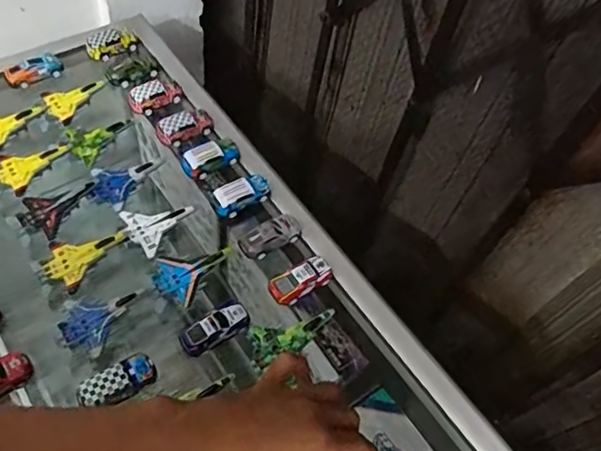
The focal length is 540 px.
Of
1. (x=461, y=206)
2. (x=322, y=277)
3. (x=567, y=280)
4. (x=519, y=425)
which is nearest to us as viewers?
(x=322, y=277)

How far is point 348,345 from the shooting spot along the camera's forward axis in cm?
60.9

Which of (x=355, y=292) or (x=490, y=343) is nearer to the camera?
(x=355, y=292)

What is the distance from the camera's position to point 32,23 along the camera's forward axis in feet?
2.357

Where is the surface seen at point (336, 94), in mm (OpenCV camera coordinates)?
(51, -191, 793)

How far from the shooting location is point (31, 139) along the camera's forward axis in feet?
1.899

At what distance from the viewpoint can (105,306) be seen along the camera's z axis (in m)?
0.458

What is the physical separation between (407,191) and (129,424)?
554 mm

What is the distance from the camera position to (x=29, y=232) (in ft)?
1.632

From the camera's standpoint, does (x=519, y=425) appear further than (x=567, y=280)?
Yes

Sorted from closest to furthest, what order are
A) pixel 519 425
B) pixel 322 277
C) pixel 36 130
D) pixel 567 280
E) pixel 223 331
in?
pixel 223 331
pixel 322 277
pixel 36 130
pixel 567 280
pixel 519 425

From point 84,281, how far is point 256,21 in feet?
1.809

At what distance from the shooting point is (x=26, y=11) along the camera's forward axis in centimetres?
69.9

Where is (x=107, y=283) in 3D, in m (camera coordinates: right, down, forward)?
(-0.175, 0.052, 0.479)

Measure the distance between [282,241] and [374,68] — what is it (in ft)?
1.112

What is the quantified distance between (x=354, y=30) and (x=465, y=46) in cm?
17.3

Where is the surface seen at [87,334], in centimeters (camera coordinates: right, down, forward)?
(-18.2, 9.3, 44.8)

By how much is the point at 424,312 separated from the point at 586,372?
36.0cm

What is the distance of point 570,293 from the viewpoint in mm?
699

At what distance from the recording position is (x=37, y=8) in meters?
0.708

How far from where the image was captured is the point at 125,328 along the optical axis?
492 mm

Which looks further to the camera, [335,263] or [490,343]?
[490,343]

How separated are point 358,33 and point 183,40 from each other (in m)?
0.332
